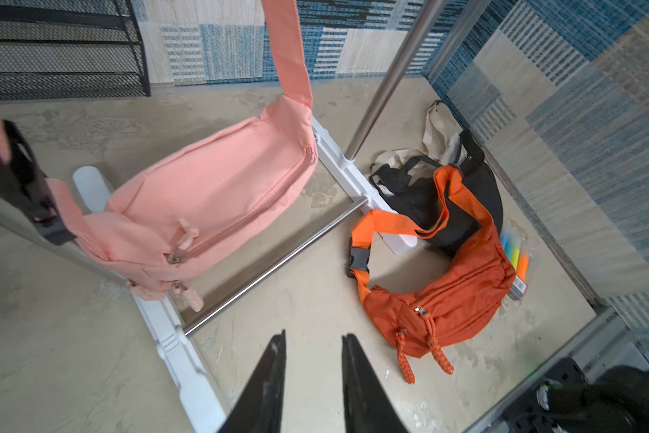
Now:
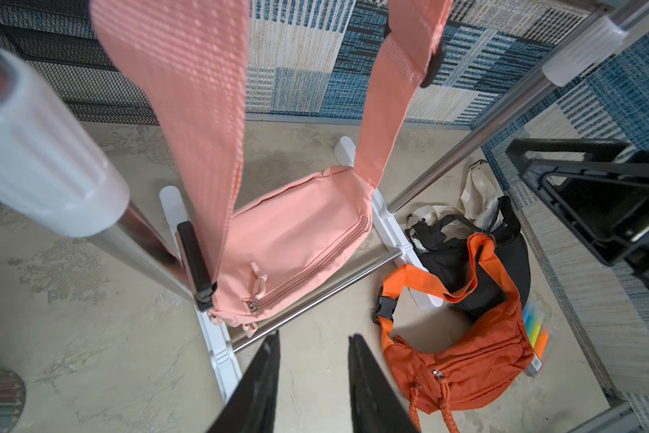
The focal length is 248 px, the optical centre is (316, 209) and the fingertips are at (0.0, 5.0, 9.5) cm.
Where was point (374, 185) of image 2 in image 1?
[309, 105]
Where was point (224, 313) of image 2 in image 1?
[123, 263]
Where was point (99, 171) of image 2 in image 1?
out of view
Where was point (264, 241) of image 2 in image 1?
[196, 197]
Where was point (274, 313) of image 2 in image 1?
[210, 268]
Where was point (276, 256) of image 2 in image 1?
[211, 209]
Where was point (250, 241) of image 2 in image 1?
[178, 197]
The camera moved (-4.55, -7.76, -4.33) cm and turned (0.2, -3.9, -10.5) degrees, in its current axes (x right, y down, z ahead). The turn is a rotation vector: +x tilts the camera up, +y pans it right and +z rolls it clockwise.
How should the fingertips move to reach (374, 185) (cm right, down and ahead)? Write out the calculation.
Match in image 1: (309, 105)
Lens distortion: small
Corrected for the turn = (309, 105) rotated by (-0.2, 3.9, 10.5) degrees = (345, 108)
Parallax in y = 108 - 185 = -77 px
Pixels from centre = 108 - 209 = -101 px
Depth = (focal length * move down - pixels from centre * move ahead) / parallax = (248 * (-7.76) - (-101) * (-4.33)) / (-77) = (-1924.48 - 437.33) / (-77) = -2361.81 / (-77) = 30.7 cm
Right of the camera ~ 7.2 cm
Down from the camera ~ -2.7 cm
From the fingertips = (right, down, depth) - fingertips = (7.2, -2.7, 30.7) - (0.0, 5.0, 9.5) = (7.2, -7.7, 21.2) cm
Between the fingers? no
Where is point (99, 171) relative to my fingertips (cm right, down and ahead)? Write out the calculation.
Match in image 1: out of view, so can't triangulate
Estimated depth ~ 8.3 cm
Right of the camera = (x - centre x) * depth / focal length = (99 - 316) * 8.3 / 248 = -7.3 cm
Down from the camera = (y - centre y) * depth / focal length = (171 - 209) * 8.3 / 248 = -1.3 cm
From the fingertips = (right, down, depth) - fingertips = (-7.3, -1.3, 8.3) - (0.0, 5.0, 9.5) = (-7.3, -6.3, -1.2) cm
Between the fingers? no
